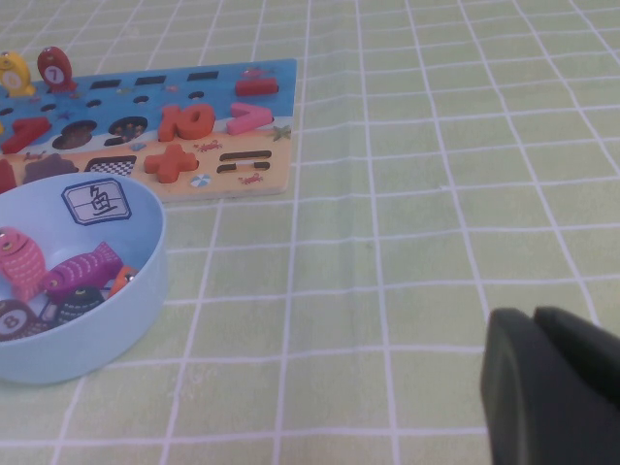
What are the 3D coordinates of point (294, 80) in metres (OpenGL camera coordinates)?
(-0.013, 0.125, -0.481)

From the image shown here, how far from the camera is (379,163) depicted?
384 mm

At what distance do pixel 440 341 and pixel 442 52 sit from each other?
0.301m

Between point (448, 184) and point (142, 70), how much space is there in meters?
0.310

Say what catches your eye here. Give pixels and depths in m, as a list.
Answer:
- board (281, 96): 0.461 m

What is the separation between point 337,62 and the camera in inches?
19.70

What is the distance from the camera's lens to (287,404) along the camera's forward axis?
0.255 m

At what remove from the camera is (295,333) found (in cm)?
28.5

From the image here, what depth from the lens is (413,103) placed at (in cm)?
43.6

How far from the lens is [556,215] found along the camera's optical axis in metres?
0.328

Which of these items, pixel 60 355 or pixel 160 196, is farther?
pixel 160 196

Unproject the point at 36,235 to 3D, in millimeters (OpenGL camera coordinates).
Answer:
(-154, -2, -330)

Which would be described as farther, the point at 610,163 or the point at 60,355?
the point at 610,163

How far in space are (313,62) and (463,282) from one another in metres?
0.279

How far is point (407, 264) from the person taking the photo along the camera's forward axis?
312 millimetres

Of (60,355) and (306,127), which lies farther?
(306,127)

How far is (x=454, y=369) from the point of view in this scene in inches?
10.23

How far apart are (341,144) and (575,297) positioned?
187 millimetres
